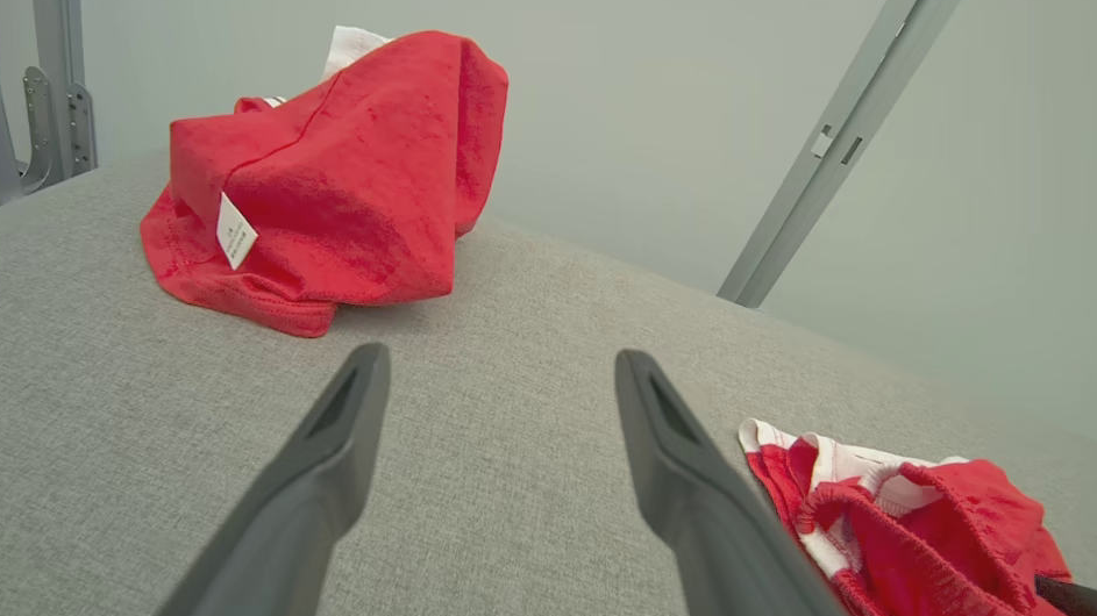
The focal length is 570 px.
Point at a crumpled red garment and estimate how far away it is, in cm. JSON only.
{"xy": [334, 180], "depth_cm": 26.3}
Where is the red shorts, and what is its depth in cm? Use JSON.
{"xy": [916, 563], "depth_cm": 21.4}
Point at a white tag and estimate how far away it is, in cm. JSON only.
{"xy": [237, 231], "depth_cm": 26.3}
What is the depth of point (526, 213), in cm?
69.8
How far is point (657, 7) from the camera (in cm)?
55.6
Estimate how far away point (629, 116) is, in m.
0.62
